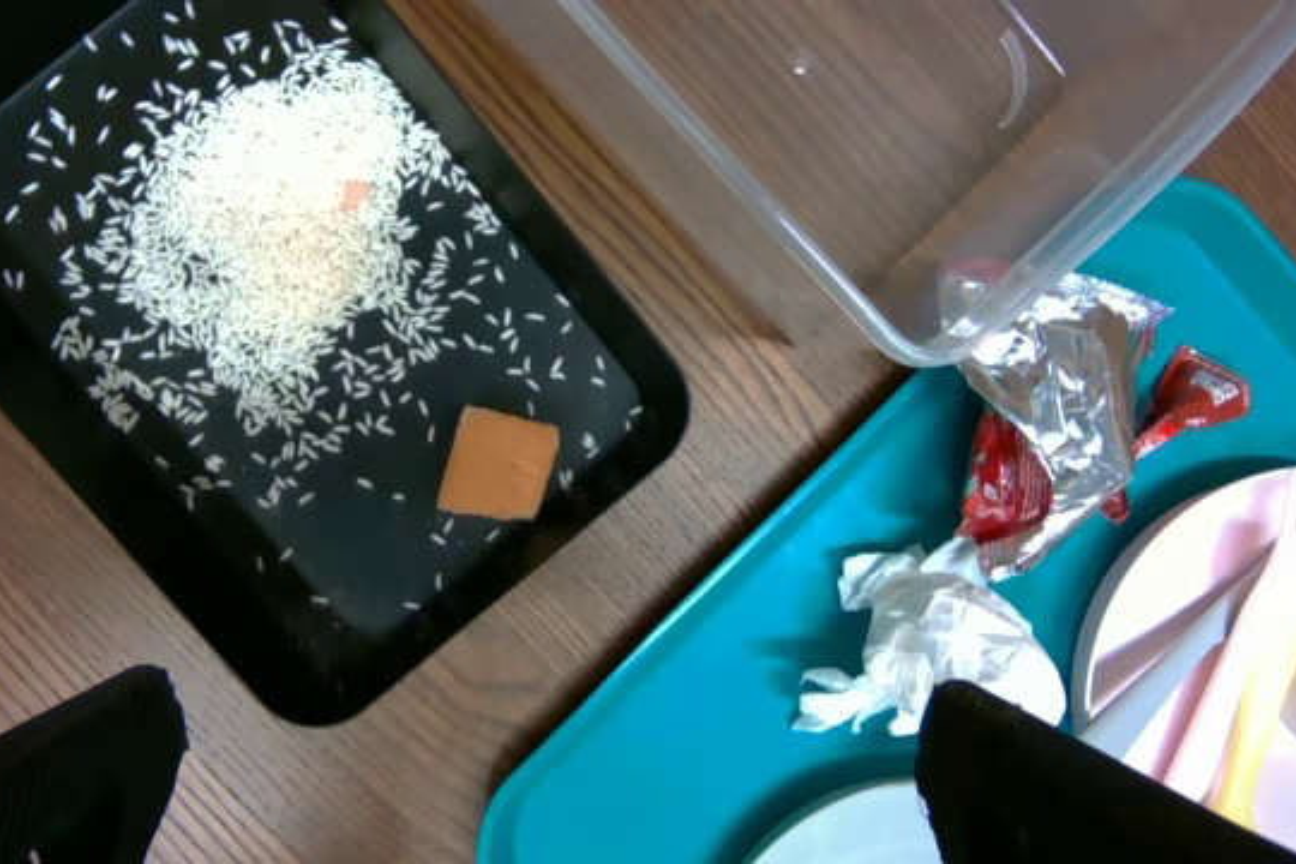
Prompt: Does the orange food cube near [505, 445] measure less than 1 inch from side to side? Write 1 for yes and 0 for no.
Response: 0

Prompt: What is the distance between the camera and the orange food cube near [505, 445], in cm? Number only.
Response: 28.5

